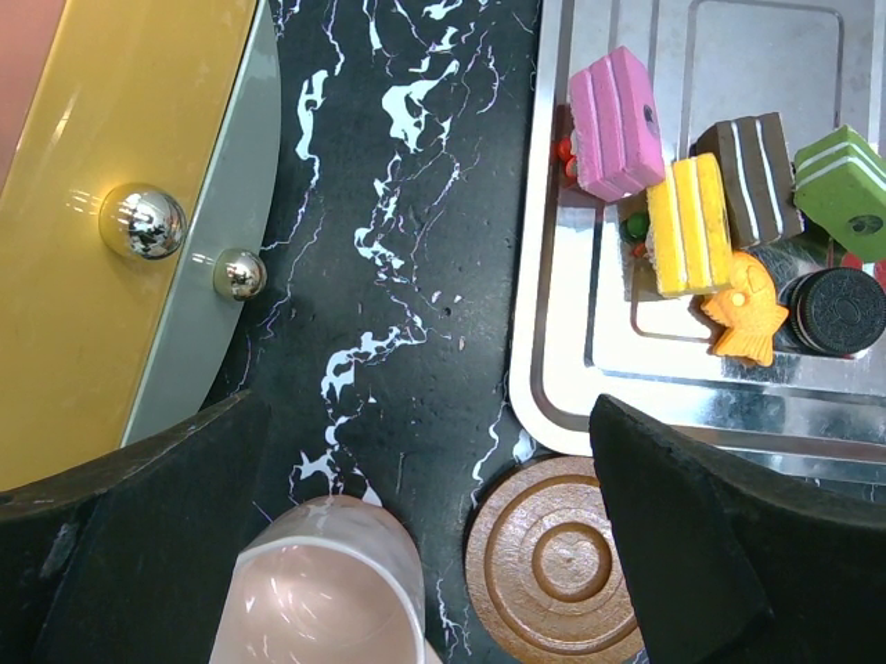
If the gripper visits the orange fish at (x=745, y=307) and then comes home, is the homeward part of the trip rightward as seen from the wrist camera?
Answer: no
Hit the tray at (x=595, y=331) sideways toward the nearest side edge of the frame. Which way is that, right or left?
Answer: right
